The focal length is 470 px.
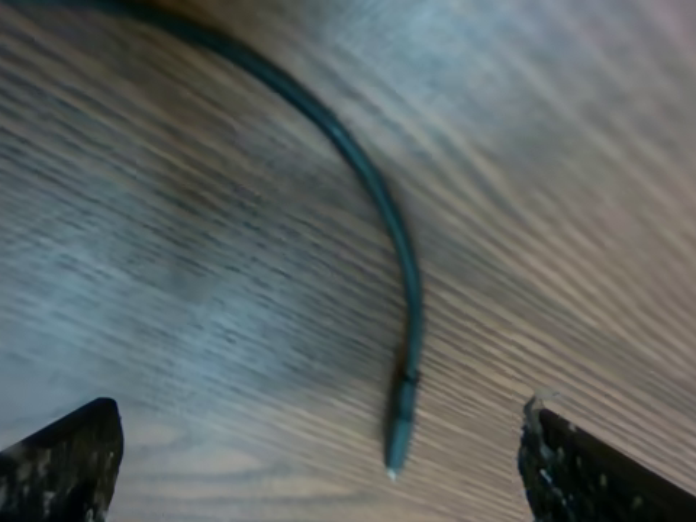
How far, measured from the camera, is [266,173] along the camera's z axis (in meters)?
0.104

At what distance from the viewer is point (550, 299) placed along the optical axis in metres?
0.134

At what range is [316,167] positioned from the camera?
0.345 ft

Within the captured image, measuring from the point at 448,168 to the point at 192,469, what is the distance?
0.118 m

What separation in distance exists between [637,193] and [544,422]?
0.223 feet

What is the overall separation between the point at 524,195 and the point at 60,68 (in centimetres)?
10.5

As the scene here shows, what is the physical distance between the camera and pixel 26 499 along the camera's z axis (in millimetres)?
64

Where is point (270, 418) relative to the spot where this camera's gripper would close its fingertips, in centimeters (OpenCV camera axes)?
(-1.8, 1.3, 4.4)

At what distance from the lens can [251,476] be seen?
15.0cm

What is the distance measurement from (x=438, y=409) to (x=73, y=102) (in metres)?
0.127

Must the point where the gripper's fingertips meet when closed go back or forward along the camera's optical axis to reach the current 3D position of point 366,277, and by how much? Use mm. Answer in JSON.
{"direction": "forward", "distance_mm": 26}

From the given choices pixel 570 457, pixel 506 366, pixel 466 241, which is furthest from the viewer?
pixel 506 366

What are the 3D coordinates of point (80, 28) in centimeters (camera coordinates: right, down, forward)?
(-5.0, -4.3, 8.5)

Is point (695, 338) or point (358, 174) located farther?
point (695, 338)

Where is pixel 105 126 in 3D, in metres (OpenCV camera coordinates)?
(-0.050, -0.027, 0.094)

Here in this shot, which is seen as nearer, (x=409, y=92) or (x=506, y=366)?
(x=409, y=92)

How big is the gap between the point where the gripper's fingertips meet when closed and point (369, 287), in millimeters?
40

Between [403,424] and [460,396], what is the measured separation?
0.020 m

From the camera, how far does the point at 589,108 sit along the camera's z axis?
0.356 feet

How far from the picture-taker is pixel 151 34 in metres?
0.088

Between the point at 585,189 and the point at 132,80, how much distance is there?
106 mm

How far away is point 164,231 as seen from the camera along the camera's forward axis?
107 mm

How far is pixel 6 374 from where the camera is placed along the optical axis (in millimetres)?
118

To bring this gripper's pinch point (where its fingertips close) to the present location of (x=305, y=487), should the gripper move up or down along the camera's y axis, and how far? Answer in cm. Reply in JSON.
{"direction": "down", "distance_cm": 4.2}

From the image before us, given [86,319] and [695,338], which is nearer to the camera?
[86,319]

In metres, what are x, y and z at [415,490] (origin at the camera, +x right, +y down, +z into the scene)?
(0.024, 0.081, 0.166)

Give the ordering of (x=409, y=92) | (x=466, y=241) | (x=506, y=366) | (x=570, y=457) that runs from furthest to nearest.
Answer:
(x=506, y=366), (x=466, y=241), (x=409, y=92), (x=570, y=457)
